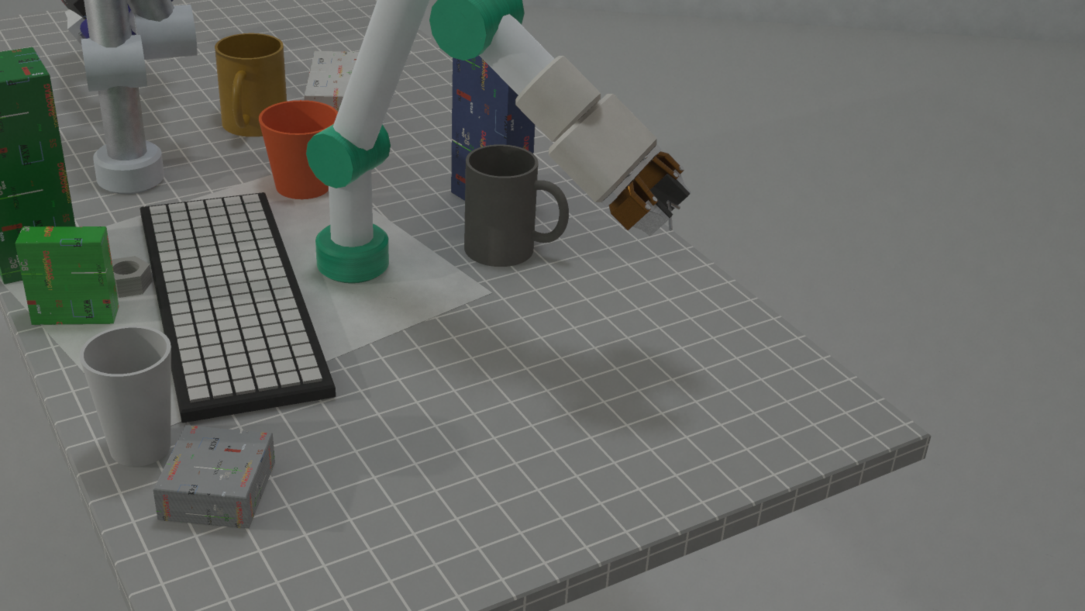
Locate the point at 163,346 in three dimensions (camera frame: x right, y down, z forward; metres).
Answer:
(-0.298, 0.032, 1.031)

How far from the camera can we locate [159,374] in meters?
1.005

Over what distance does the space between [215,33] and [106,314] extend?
704 mm

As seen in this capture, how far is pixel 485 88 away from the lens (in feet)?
4.386

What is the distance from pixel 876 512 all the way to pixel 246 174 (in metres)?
1.160

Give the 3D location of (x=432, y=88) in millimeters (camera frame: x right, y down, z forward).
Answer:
(-141, -279, 1679)

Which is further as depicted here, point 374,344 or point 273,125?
point 273,125

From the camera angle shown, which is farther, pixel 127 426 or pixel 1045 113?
pixel 1045 113

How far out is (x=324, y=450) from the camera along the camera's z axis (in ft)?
3.527

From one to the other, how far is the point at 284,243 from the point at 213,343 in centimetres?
20.6

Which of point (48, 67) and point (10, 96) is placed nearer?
point (10, 96)

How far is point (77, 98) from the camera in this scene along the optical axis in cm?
160.1

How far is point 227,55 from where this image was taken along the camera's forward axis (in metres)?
1.544

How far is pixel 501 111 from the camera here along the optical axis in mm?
1330

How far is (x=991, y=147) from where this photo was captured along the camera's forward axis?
126.39 inches

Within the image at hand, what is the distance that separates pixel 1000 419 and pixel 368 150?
58.50 inches

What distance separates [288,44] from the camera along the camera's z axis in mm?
1773

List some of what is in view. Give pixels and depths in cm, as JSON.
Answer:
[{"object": "mug", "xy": [505, 205], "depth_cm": 128.7}]
